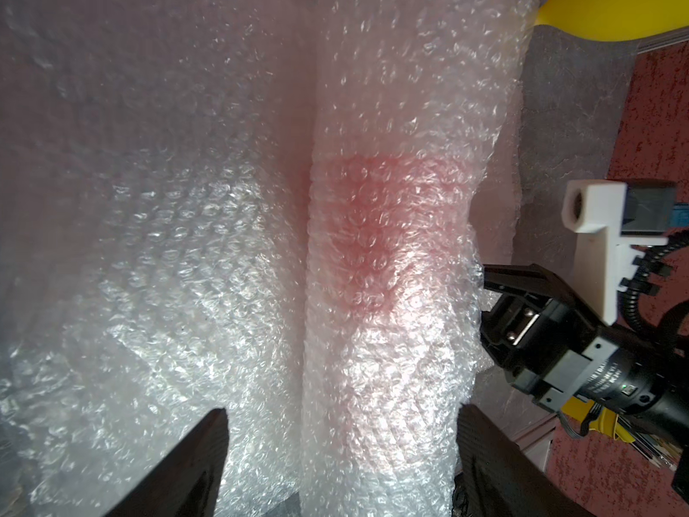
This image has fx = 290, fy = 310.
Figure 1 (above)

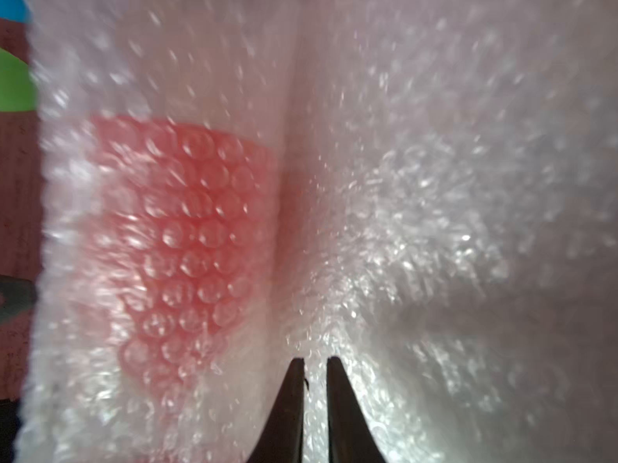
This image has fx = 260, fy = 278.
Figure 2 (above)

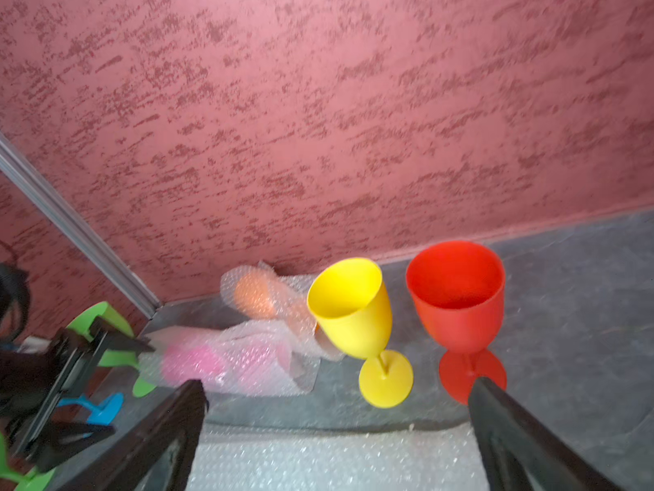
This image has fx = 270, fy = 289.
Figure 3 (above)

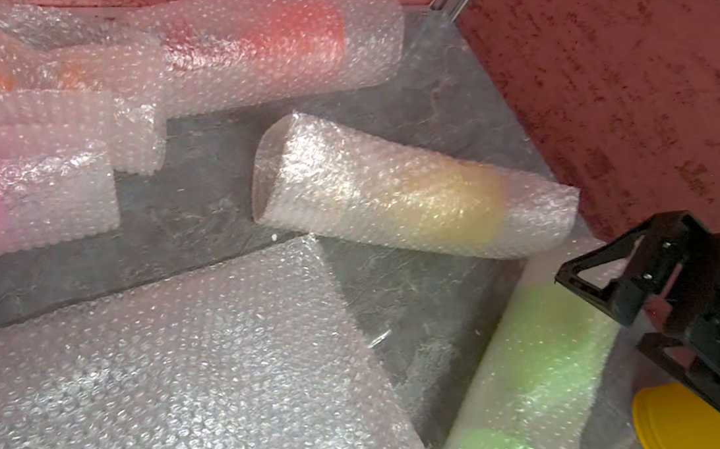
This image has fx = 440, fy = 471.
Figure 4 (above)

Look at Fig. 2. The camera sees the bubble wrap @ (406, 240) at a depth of 10.5cm.
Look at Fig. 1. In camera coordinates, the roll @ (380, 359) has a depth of 13.6cm.
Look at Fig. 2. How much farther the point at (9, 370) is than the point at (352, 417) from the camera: 47.2cm.
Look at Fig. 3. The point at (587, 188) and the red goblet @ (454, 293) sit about 34.2cm from each other.
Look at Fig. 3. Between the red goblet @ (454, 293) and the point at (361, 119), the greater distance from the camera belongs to the point at (361, 119).
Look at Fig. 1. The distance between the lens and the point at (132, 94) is 13.6cm.
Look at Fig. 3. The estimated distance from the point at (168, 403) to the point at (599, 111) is 56.7cm.
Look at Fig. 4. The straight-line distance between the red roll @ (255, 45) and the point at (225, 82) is 4.3cm.
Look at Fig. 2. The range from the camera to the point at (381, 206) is 11.1cm.
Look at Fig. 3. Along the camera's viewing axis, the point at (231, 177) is 53.0cm out.
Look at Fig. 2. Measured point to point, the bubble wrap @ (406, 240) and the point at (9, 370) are 82.3cm apart.
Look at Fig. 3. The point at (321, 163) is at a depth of 48.3cm.
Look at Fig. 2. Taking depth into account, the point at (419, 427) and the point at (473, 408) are 2.3cm apart.
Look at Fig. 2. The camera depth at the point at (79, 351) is 9.4cm.
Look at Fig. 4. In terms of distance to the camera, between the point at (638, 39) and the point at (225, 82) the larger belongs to the point at (638, 39).
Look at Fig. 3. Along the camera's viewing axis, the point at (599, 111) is 37.7cm out.
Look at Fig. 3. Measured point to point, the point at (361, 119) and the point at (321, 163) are 9.8cm apart.
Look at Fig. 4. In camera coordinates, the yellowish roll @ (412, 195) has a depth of 43.0cm.
